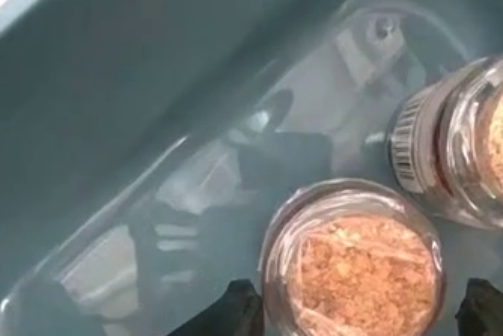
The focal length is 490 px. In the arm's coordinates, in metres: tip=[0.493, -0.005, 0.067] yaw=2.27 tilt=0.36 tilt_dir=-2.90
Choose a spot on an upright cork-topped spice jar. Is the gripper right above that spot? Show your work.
Upright cork-topped spice jar: at (351, 269)
Spot straight below the gripper: (359, 306)
Error right in the image ≈ -0.005 m
Error up in the image ≈ 0.011 m
Image right, in the arm's axes = (cos(yaw), sin(yaw)) = (cos(2.27), sin(2.27)) = (-0.644, 0.765)
Image up, in the arm's axes = (-sin(yaw), cos(yaw)) = (-0.765, -0.644)
Move = error right · image right + error up · image up = -0.005 · (-0.644, 0.765) + 0.011 · (-0.765, -0.644) = (-0.005, -0.011) m
New position = tip + move = (0.493, -0.005) + (-0.005, -0.011) = (0.488, -0.016) m
Length of the move = √((-0.005)² + (-0.011)²) = 0.012 m
Lined up (within 0.02 m)? 0.012 < 0.02, so yes
